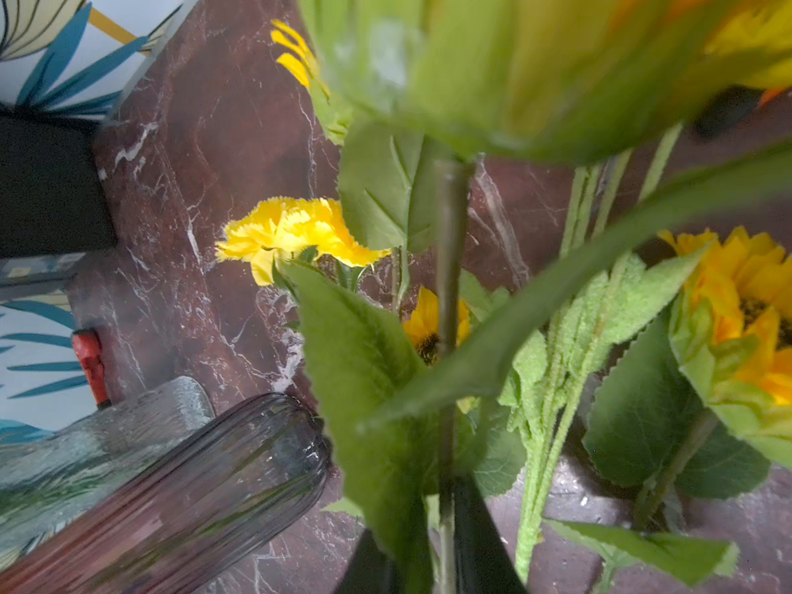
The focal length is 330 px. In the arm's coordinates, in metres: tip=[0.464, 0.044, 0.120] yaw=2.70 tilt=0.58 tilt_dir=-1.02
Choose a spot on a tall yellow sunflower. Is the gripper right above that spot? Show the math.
Tall yellow sunflower: at (789, 357)
Going straight down, the gripper lands at: (498, 391)
Offset right in the picture ≈ 0.082 m
Offset up in the picture ≈ 0.038 m
Picture right, in the arm's axes = (cos(yaw), sin(yaw)) = (cos(2.70), sin(2.70)) = (-0.904, 0.427)
Picture up, in the arm's axes = (-sin(yaw), cos(yaw)) = (-0.427, -0.904)
Move = offset right × picture right + offset up × picture up = 0.082 × (-0.904, 0.427) + 0.038 × (-0.427, -0.904) = (-0.090, 0.001) m
Goal = tip + move = (0.464, 0.044) + (-0.090, 0.001) = (0.374, 0.045) m
Length of the move = √((-0.090)² + 0.001²) = 0.090 m
Lined up (within 0.02 m)? 0.090 ≥ 0.02, so no
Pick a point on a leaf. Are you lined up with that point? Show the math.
Leaf: at (386, 483)
Going straight down, the gripper lands at: (498, 391)
Offset right in the picture ≈ 0.005 m, ignoring height (the point only appears left of the landing spot because of the viewpoint)
Offset up in the picture ≈ 0.019 m, ignoring height (the point only appears below the landing spot because of the viewpoint)
Picture right, in the arm's axes = (cos(yaw), sin(yaw)) = (cos(2.70), sin(2.70)) = (-0.904, 0.427)
Picture up, in the arm's axes = (-sin(yaw), cos(yaw)) = (-0.427, -0.904)
Move = offset right × picture right + offset up × picture up = 0.005 × (-0.904, 0.427) + 0.019 × (-0.427, -0.904) = (-0.013, -0.015) m
Goal = tip + move = (0.464, 0.044) + (-0.013, -0.015) = (0.451, 0.029) m
Length of the move = √((-0.013)² + (-0.015)²) = 0.01985 m
Lined up (within 0.02 m)? 0.01985 < 0.02, so yes
